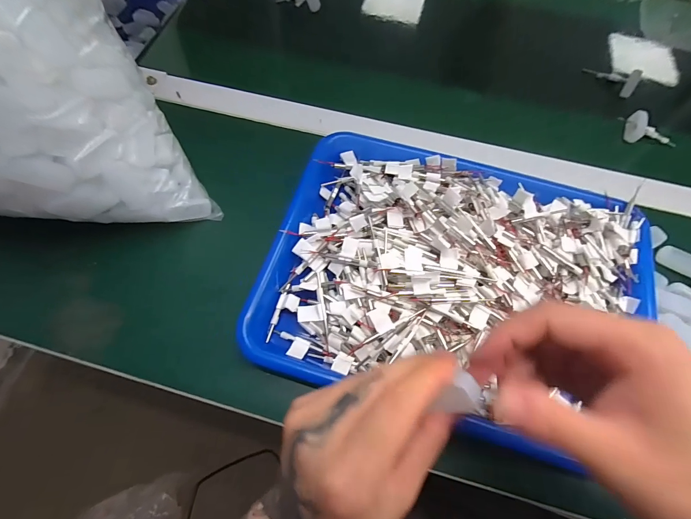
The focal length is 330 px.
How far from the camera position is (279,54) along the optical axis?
75.0 centimetres

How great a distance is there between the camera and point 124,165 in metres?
0.272

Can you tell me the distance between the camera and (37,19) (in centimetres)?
21.0

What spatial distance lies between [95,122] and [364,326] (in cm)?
26.1

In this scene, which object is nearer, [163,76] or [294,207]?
[294,207]

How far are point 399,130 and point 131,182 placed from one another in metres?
0.285

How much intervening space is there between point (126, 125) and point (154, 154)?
1.16 inches

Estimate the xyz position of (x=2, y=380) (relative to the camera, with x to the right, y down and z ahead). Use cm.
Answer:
(-96.3, 33.9, 92.3)

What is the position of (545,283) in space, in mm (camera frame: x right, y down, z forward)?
(178, 22, 291)

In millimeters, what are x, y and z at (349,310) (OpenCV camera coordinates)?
(3, 43, 275)

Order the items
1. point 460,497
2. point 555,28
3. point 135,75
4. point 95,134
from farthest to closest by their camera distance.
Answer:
point 555,28, point 460,497, point 135,75, point 95,134

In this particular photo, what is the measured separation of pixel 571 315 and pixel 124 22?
835mm

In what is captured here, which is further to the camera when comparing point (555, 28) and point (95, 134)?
point (555, 28)

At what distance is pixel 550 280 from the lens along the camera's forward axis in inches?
11.34

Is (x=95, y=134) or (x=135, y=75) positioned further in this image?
(x=135, y=75)

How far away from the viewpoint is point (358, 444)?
0.144 meters

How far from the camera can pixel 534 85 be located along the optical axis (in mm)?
1018

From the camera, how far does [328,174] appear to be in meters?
0.346

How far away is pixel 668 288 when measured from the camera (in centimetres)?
30.1

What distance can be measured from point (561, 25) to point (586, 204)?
91.0 centimetres

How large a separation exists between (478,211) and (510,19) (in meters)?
0.995

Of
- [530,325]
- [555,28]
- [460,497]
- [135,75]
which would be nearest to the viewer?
[530,325]

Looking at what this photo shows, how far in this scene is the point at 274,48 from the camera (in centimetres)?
73.9
